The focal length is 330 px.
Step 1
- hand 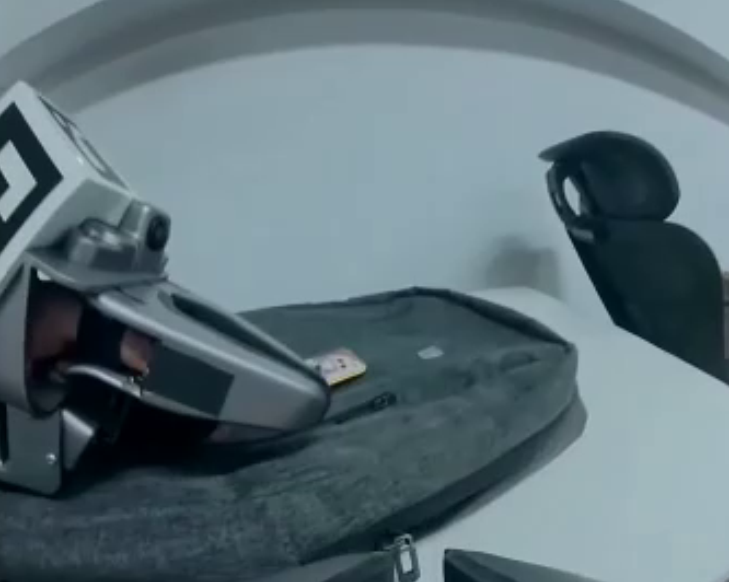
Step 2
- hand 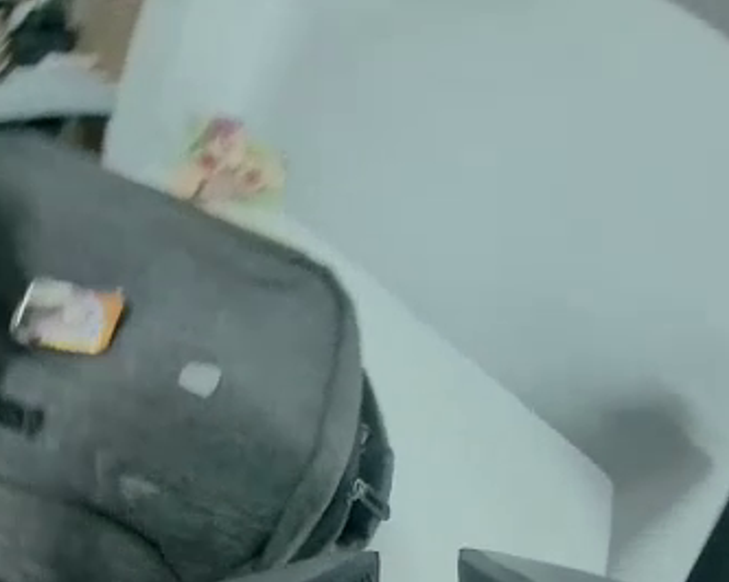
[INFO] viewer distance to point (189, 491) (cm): 13
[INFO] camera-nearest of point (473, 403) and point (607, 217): point (473, 403)
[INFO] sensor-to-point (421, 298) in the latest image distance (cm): 62
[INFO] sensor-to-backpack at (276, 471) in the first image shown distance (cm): 14
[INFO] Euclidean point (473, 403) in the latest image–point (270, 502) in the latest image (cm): 24
